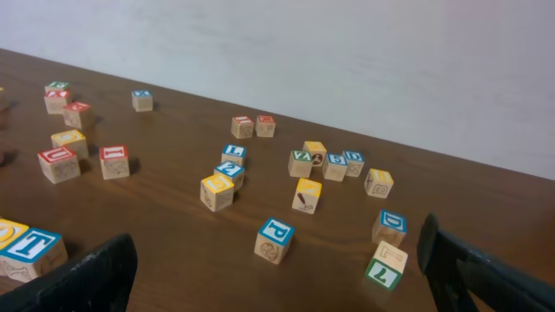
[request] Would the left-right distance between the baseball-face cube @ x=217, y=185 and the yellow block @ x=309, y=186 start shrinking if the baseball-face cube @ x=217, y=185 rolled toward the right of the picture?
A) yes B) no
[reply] A
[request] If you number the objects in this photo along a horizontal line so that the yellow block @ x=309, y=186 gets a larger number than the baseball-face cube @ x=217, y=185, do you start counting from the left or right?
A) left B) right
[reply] A
